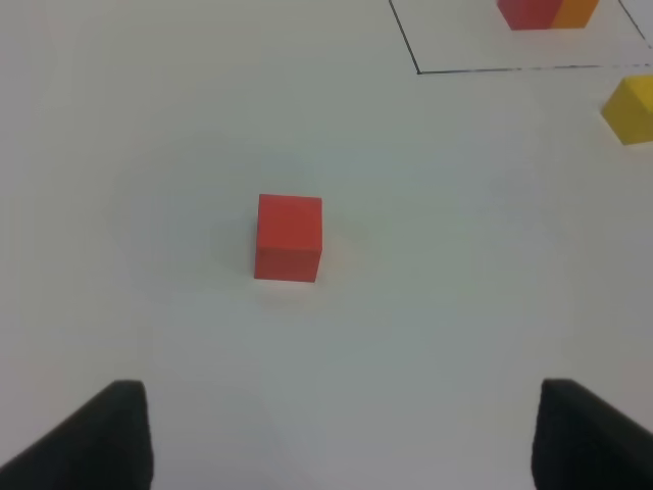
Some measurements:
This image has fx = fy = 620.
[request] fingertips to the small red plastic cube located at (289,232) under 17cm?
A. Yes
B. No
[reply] B. No
